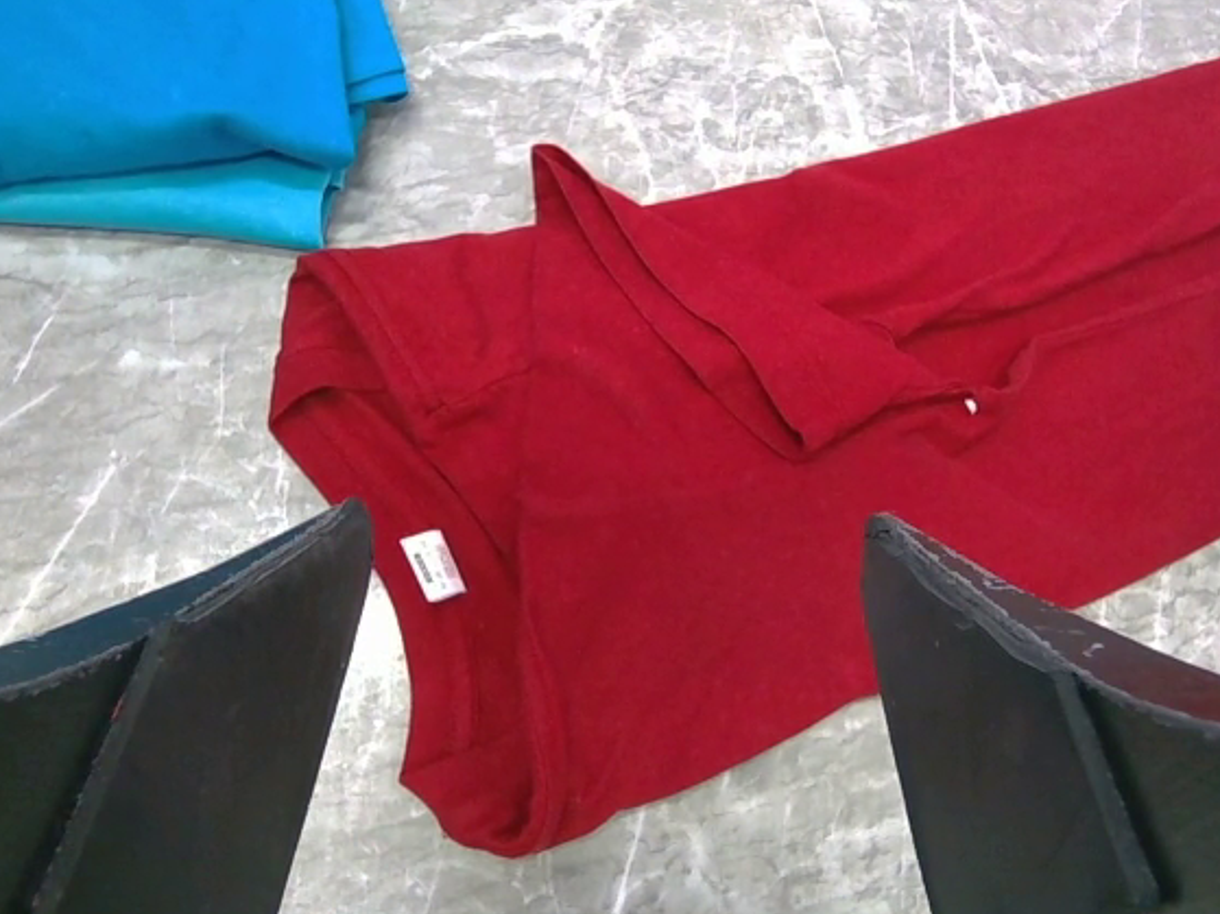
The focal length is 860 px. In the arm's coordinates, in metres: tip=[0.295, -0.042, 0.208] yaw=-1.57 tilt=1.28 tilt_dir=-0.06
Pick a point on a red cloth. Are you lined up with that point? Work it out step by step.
Red cloth: pixel (653, 413)
Going straight down, the gripper lands at: (520, 663)
Offset right in the image ≈ 0.048 m
Offset up in the image ≈ 0.107 m
Image right, in the arm's axes = (cos(yaw), sin(yaw)) = (cos(-1.57), sin(-1.57)) = (0.001, -1.000)
Image up, in the arm's axes = (-sin(yaw), cos(yaw)) = (1.000, 0.001)
Move = offset right · image right + offset up · image up = 0.048 · (0.001, -1.000) + 0.107 · (1.000, 0.001) = (0.107, -0.048) m
Goal = tip + move = (0.295, -0.042) + (0.107, -0.048) = (0.402, -0.090) m
Length of the move = √(0.107² + (-0.048)²) = 0.117 m
Lined up (within 0.02 m)? 0.117 ≥ 0.02, so no
